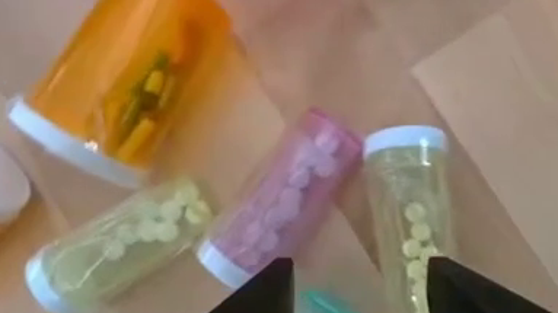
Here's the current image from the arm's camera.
If the small pink bottle near column 260, row 232 is handed over to where the orange bottle near column 98, row 114 sits, which way does it travel in the image, right or left?
left
With y measured upward from the image's bottom edge, which of the orange bottle near column 98, row 114 or the small pink bottle near column 260, row 232 comes first when sorting by y descending?
the orange bottle
A box must be placed so both the orange bottle near column 98, row 114 and the small pink bottle near column 260, row 232 are to its left in the image. Which one should it sit just beside, the small pink bottle near column 260, row 232 or the orange bottle near column 98, row 114?
the small pink bottle
Scanning this photo from bottom to top, which of the small pink bottle near column 260, row 232 or the orange bottle near column 98, row 114 do you reach last?
the orange bottle
